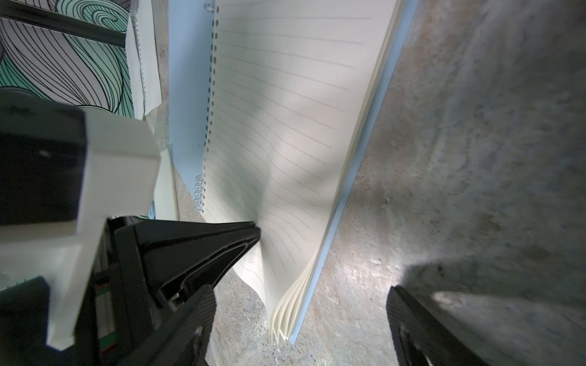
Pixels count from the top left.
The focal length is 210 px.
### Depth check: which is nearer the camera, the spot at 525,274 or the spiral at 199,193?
the spot at 525,274

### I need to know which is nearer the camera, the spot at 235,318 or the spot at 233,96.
the spot at 233,96

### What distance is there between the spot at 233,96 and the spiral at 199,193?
14.3 cm

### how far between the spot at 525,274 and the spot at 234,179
19.0 cm

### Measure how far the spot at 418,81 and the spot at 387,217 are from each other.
5.7 cm

